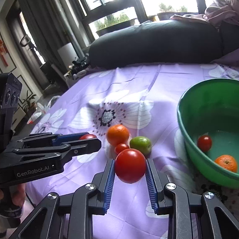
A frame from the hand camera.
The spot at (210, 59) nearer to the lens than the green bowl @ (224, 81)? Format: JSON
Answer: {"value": false}
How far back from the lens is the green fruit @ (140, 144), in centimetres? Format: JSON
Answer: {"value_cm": 21.2}
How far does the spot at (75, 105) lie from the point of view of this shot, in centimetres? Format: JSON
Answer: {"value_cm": 47.1}
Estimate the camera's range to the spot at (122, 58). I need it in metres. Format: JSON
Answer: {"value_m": 0.635}
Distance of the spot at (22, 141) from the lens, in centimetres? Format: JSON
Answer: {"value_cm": 13.4}
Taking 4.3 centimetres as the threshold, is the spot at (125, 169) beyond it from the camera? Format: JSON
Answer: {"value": true}
